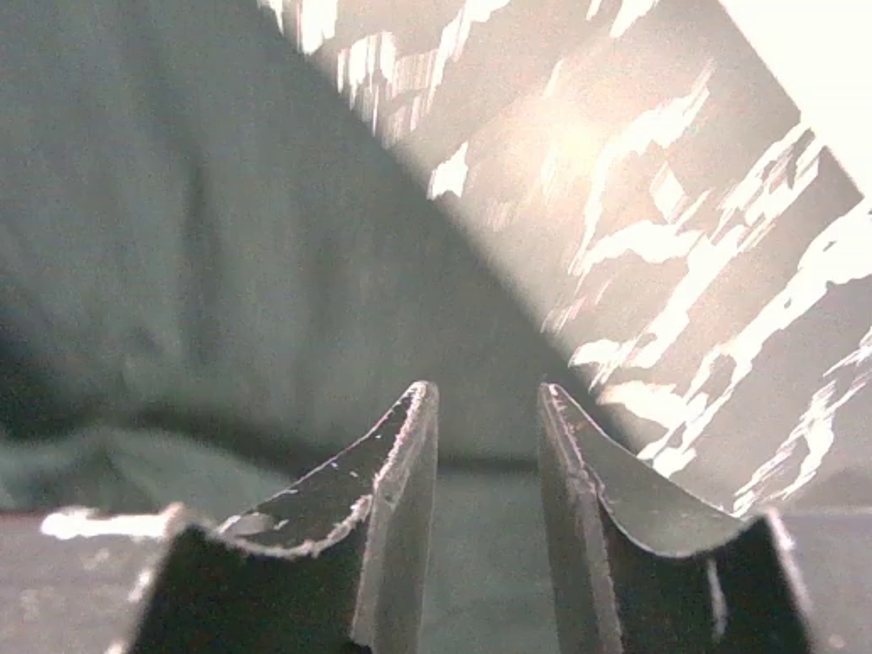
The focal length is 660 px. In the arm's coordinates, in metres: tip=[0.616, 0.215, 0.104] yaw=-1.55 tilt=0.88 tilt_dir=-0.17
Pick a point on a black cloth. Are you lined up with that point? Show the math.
Black cloth: pixel (203, 281)
Where the gripper would land if it went straight down: (434, 364)
Error right in the image ≈ -0.078 m
Error up in the image ≈ 0.030 m
Image right, in the arm's axes = (cos(yaw), sin(yaw)) = (cos(-1.55), sin(-1.55)) = (0.021, -1.000)
Image up, in the arm's axes = (-sin(yaw), cos(yaw)) = (1.000, 0.021)
Move = error right * image right + error up * image up = -0.078 * (0.021, -1.000) + 0.030 * (1.000, 0.021) = (0.028, 0.079) m
New position = tip + move = (0.616, 0.215) + (0.028, 0.079) = (0.644, 0.294) m
Distance to move = sqrt(0.028^2 + 0.079^2) = 0.084 m
Lined up (within 0.02 m)? 0.084 >= 0.02, so no
